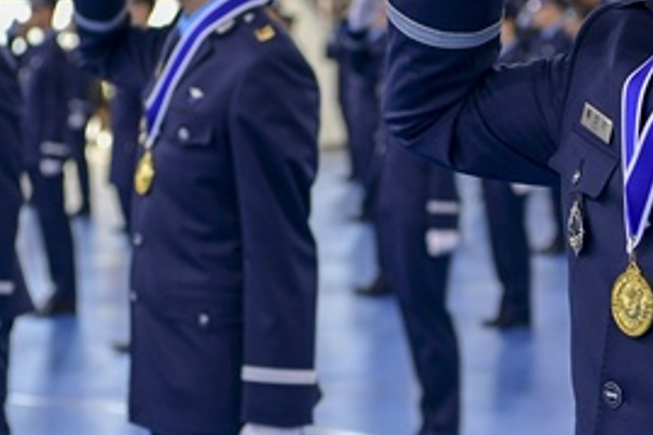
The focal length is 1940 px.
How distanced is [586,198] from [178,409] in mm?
1731

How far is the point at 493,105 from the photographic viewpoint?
231 centimetres

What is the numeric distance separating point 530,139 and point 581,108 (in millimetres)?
141

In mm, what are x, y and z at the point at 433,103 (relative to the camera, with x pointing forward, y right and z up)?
(2348, 129, 138)

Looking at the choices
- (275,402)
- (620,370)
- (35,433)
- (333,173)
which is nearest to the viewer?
(620,370)

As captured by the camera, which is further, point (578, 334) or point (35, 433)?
point (35, 433)

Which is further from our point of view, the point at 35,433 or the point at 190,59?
the point at 35,433

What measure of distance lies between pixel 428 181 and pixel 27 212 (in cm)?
973

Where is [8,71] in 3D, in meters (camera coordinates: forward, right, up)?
(4.93, -0.81, 0.37)

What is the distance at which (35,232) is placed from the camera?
14.3m

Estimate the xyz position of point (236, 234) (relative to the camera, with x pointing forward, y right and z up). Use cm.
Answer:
(369, -17, -3)

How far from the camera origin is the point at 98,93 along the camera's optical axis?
20284 millimetres

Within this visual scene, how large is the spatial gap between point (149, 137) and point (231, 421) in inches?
23.0

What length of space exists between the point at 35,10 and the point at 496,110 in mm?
10893

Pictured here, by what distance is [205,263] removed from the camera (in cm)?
368

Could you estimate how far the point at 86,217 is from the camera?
15.4m

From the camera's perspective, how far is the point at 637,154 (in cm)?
201

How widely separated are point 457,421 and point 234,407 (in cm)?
306

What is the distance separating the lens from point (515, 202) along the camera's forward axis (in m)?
9.86

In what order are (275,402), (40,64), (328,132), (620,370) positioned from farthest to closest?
(328,132)
(40,64)
(275,402)
(620,370)

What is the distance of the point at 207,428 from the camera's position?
12.0ft

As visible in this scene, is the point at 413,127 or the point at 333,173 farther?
the point at 333,173

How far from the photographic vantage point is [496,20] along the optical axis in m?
2.29
